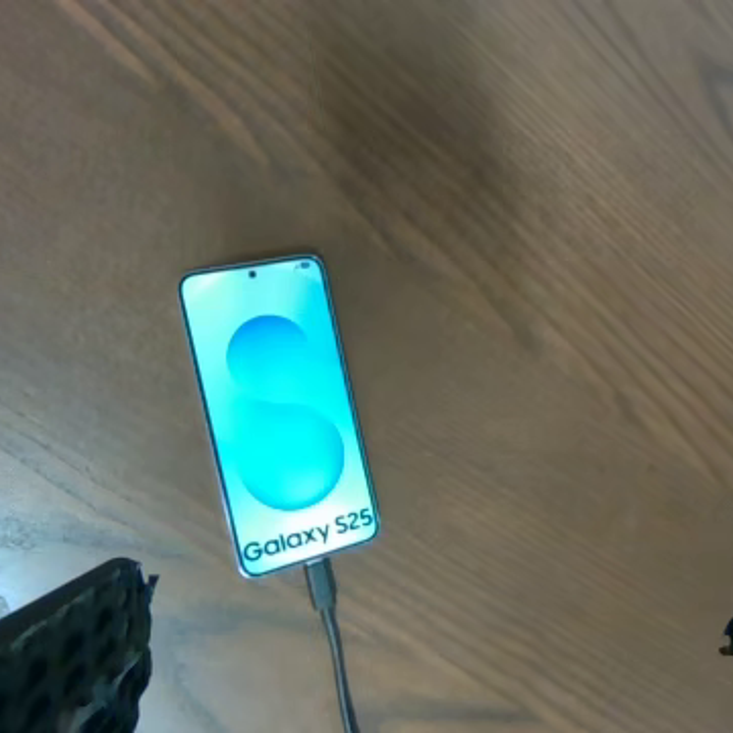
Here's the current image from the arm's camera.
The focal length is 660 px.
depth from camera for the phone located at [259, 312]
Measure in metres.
0.312 m
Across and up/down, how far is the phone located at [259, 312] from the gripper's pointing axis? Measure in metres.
0.087 m to the left / 0.042 m down
